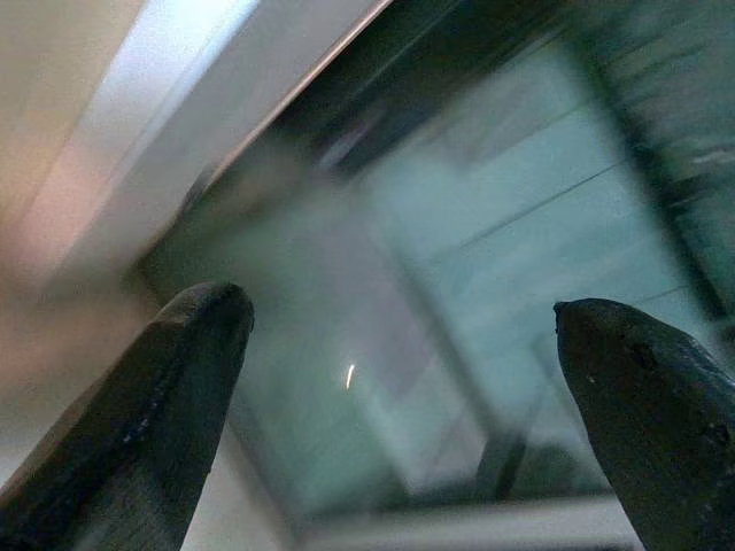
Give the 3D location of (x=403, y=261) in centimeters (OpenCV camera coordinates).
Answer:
(5.8, -1.3, 76.1)

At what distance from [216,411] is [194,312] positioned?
0.018 meters

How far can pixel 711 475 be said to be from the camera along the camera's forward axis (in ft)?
0.202

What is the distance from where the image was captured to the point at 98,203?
0.550 metres

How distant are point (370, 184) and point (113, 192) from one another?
0.368 m

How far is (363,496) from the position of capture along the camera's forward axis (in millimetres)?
847

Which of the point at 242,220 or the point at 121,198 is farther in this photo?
the point at 242,220

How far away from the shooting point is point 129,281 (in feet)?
2.670

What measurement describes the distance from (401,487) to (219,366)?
2.694ft

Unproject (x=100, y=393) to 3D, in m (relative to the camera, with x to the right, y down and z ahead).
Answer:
(-0.037, 0.017, 0.063)

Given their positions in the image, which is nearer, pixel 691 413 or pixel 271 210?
pixel 691 413

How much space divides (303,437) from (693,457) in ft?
2.857

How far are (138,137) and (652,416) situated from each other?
0.510 m

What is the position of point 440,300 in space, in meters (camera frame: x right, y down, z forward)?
(0.116, 0.050, 0.748)

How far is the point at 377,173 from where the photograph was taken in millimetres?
736

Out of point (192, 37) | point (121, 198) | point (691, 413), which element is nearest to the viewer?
point (691, 413)

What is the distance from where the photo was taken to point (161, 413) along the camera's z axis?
6.2 cm

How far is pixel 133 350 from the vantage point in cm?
7.0

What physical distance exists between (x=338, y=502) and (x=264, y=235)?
51.5 cm

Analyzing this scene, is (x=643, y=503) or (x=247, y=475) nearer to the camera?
(x=643, y=503)

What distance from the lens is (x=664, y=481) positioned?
69 millimetres

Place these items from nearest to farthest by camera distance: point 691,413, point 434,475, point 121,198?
point 691,413 < point 121,198 < point 434,475

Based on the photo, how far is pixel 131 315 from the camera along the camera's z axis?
0.803m
